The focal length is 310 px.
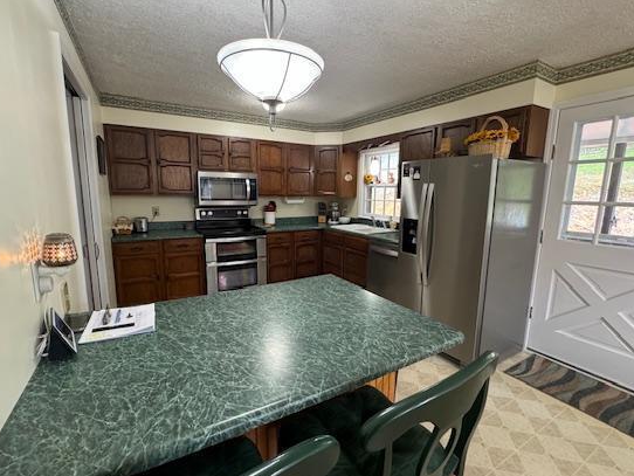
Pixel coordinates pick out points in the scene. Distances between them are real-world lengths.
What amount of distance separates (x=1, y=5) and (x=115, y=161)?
9.03 feet

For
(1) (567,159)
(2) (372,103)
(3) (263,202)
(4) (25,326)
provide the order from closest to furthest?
(4) (25,326) → (1) (567,159) → (2) (372,103) → (3) (263,202)

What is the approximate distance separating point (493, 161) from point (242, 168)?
287 cm

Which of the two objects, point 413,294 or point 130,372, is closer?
point 130,372

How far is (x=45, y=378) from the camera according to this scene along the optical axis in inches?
34.9

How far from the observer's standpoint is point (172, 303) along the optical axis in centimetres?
149

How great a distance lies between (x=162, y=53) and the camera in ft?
7.44

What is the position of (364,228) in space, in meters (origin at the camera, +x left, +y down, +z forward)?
(-0.62, -0.12, 4.05)

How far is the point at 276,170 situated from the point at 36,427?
377 centimetres

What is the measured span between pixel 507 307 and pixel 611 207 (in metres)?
1.03

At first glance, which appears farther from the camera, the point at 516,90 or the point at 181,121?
the point at 181,121

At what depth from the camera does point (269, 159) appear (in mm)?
4161

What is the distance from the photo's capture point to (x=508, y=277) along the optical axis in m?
2.50

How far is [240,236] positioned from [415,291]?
2.11m

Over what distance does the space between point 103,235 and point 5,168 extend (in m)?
2.10

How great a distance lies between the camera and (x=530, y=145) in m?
2.43

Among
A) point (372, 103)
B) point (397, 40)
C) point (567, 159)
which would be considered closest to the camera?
point (397, 40)

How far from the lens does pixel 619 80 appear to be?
2.17 metres

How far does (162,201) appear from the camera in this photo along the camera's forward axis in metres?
3.83

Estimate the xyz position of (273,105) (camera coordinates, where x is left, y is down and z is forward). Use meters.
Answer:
(0.18, -0.54, 1.26)

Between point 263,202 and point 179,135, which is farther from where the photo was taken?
point 263,202

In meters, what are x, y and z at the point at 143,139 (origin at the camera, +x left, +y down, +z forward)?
(1.92, -1.09, 3.44)

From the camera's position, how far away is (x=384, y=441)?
2.04ft
